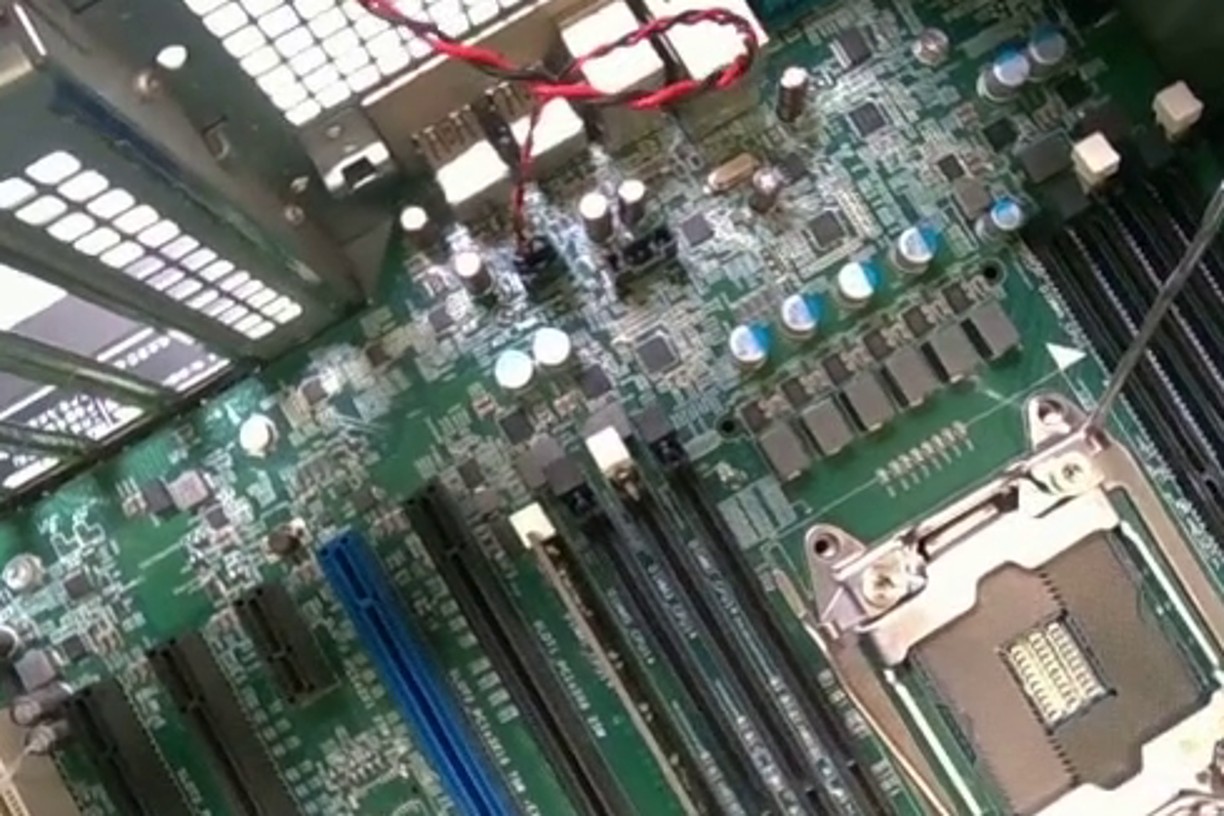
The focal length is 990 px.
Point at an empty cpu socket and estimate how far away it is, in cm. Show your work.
Pixel: (1072, 684)
Endpoints: (901, 768), (1208, 574)
Size in pixels = sqrt((1208 - 901)^2 + (768 - 574)^2) = 363 px
Physical size: about 7.8 cm
Distance from the camera = focal length * physical size / size in pixels = 990 * 7.8 / 363 = 21.3 cm
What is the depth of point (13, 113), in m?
0.111
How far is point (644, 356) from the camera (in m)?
0.214
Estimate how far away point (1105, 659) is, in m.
0.205
